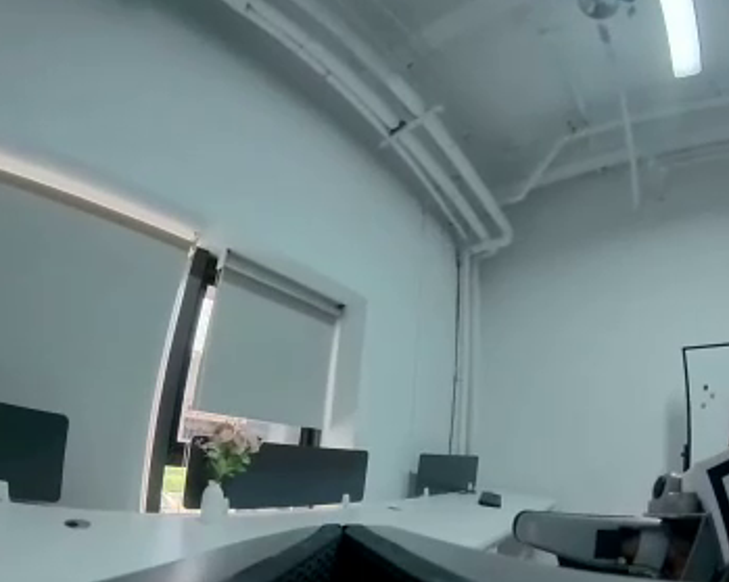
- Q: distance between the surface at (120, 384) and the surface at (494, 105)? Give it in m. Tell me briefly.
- roughly 2.81 m
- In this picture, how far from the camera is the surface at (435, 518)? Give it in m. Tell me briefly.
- Approximately 1.03 m.
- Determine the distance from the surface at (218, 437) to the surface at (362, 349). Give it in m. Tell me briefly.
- 0.84 m or so.
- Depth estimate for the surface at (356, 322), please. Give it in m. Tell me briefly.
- About 1.58 m from the camera.
